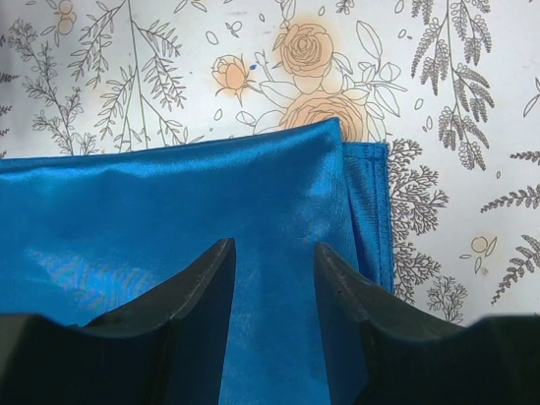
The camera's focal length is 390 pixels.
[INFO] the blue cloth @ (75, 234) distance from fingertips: 11.6 centimeters
